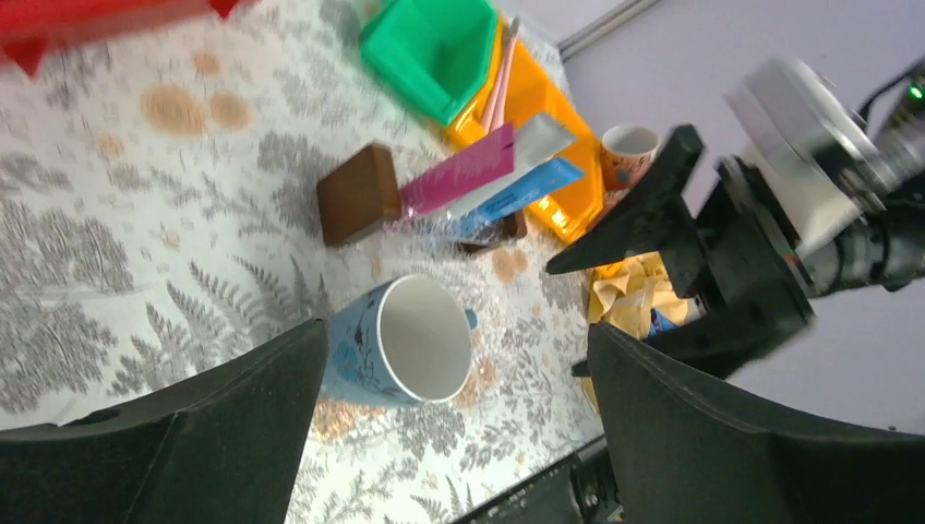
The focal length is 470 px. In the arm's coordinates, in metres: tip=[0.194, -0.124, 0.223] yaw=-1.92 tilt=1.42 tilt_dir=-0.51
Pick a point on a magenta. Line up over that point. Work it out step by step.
Magenta: pixel (458, 169)
Going straight down, the gripper lands at: (206, 411)
Gap right in the image ~ 0.094 m
Gap up in the image ~ 0.172 m
Image right, in the arm's axes = (cos(yaw), sin(yaw)) = (cos(-1.92), sin(-1.92)) = (-0.342, -0.940)
Image up, in the arm's axes = (-sin(yaw), cos(yaw)) = (0.940, -0.342)
Move = gap right * image right + gap up * image up = 0.094 * (-0.342, -0.940) + 0.172 * (0.940, -0.342) = (0.130, -0.147) m
Target = tip + move = (0.194, -0.124) + (0.130, -0.147) = (0.324, -0.271) m
Distance to move = sqrt(0.130**2 + (-0.147)**2) = 0.196 m
Lined up already (within 0.02 m)? 0.196 >= 0.02, so no
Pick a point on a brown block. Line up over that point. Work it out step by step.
Brown block: pixel (357, 194)
Going straight down, the gripper lands at: (206, 411)
Gap right in the image ~ 0.052 m
Gap up in the image ~ 0.161 m
Image right, in the arm's axes = (cos(yaw), sin(yaw)) = (cos(-1.92), sin(-1.92)) = (-0.342, -0.940)
Image up, in the arm's axes = (-sin(yaw), cos(yaw)) = (0.940, -0.342)
Move = gap right * image right + gap up * image up = 0.052 * (-0.342, -0.940) + 0.161 * (0.940, -0.342) = (0.134, -0.104) m
Target = tip + move = (0.194, -0.124) + (0.134, -0.104) = (0.328, -0.228) m
Distance to move = sqrt(0.134**2 + (-0.104)**2) = 0.170 m
Lined up already (within 0.02 m)? 0.170 >= 0.02, so no
